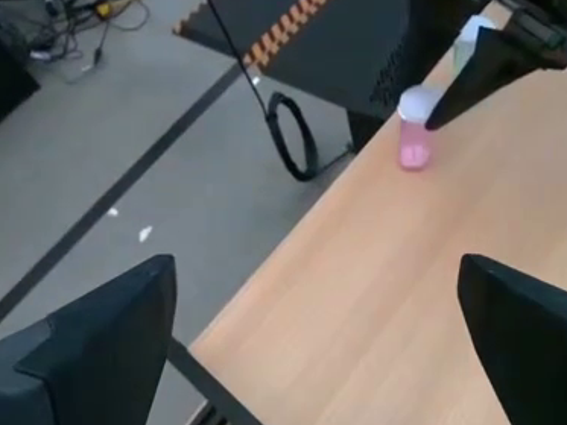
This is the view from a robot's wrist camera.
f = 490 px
(1) Please tell me the depth of the white cap at x=417, y=102 as seen from the camera. Answer in millimeters.
Solution: 303
(2) Please report the distance between the lens and point x=70, y=44. Answer in millimeters.
Solution: 2361
(3) I'm trying to figure out if point x=84, y=317 or point x=79, y=25 is closer to the camera. Which?
Solution: point x=84, y=317
(4) Point x=563, y=358 and point x=313, y=352: which is further from the camera?
Solution: point x=313, y=352
(5) quick q: point x=11, y=213 farther from cam than point x=531, y=211? Return a boolean.
Solution: true
